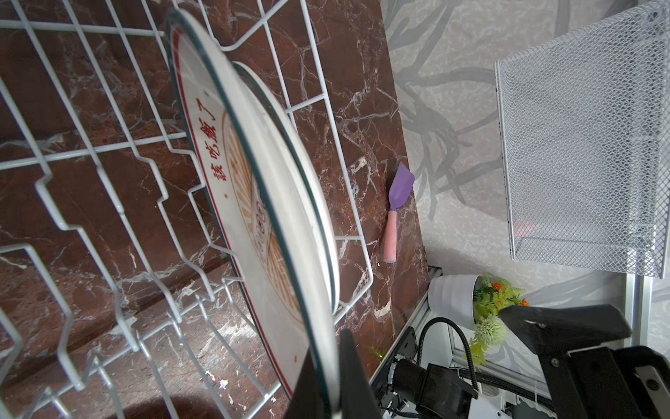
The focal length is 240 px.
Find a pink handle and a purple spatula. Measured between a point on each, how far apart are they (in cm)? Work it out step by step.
Pink handle: at (392, 224), depth ≈ 49.1 cm
Purple spatula: at (403, 181), depth ≈ 51.9 cm
Difference in the image plane ≈ 9.4 cm
Depth difference = 51.9 - 49.1 = 2.8 cm
Straight-line distance = √(difference in the image plane² + depth difference²) = √(9.4² + 2.8²) = 9.8 cm
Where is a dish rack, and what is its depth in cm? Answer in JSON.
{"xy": [122, 31], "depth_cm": 20.9}
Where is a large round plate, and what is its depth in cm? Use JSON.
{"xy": [240, 136], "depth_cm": 5.4}
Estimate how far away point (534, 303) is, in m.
0.574
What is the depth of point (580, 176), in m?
0.433
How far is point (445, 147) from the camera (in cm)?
58.2
